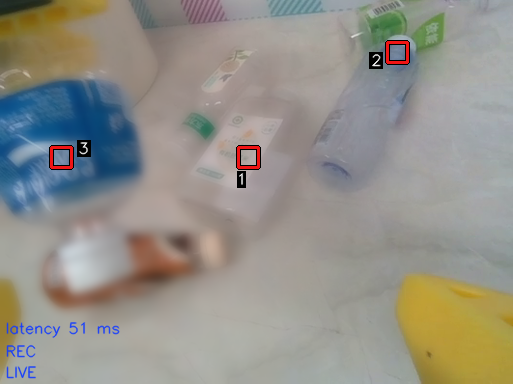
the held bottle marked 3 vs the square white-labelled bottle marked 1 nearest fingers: The held bottle.
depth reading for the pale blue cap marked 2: 38 centimeters.
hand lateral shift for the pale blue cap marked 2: Right: 20 centimeters.
